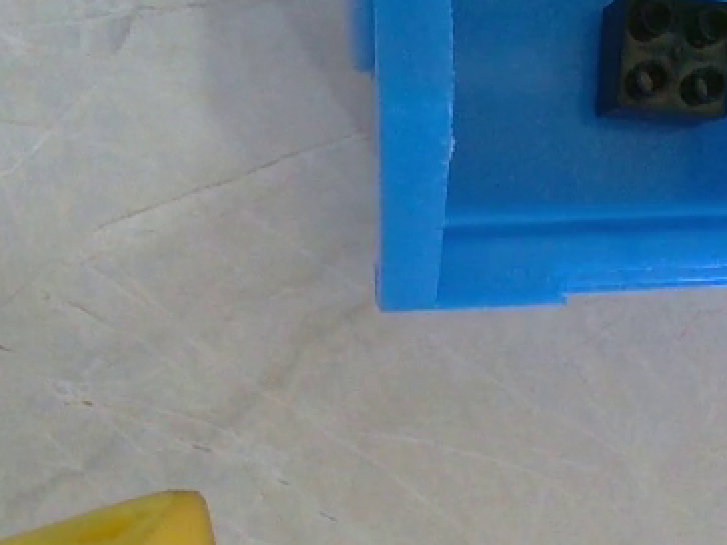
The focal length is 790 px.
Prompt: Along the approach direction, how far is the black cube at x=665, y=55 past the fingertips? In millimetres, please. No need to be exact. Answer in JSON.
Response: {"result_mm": 142}

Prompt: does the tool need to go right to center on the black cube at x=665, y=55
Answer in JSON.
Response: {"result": true}

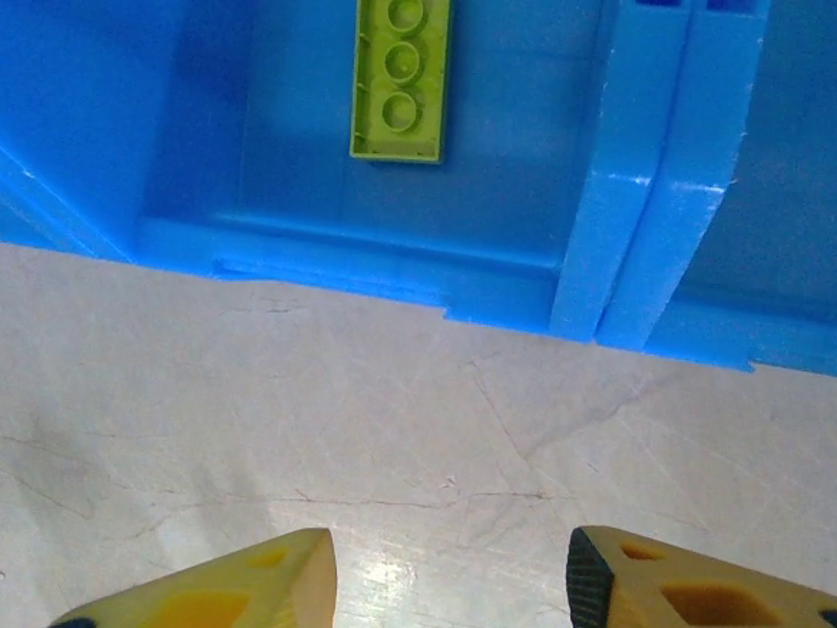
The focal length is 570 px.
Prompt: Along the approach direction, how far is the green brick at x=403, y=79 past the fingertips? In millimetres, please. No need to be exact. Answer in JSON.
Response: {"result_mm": 141}

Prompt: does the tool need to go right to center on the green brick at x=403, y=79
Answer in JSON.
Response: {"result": false}

